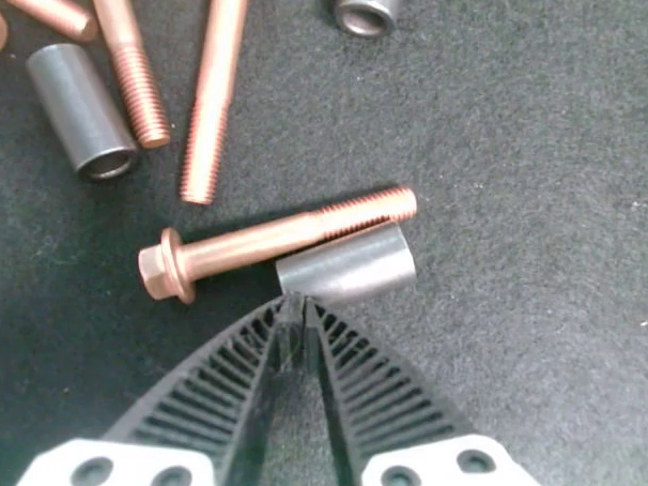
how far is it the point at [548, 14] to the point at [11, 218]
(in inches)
About 6.8 in

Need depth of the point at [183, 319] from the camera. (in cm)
About 14.1 cm

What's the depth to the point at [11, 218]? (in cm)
About 14.4 cm

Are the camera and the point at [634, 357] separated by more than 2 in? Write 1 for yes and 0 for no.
1

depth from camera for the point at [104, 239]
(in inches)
About 5.6 in

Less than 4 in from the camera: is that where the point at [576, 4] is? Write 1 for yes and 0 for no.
0

